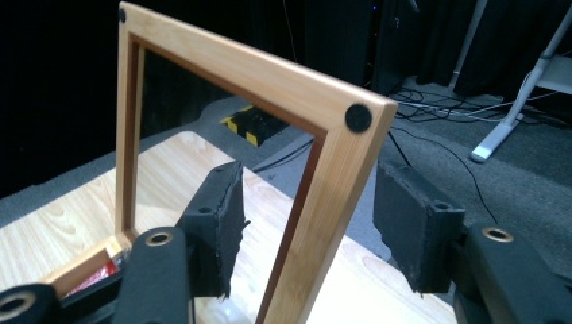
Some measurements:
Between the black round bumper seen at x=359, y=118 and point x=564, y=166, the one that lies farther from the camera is point x=564, y=166.
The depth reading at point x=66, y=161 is 1.4 m.
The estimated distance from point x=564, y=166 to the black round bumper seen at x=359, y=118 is 1.7 m.
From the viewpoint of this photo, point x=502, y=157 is 1.4 m away.
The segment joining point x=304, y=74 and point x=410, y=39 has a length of 1.8 m.
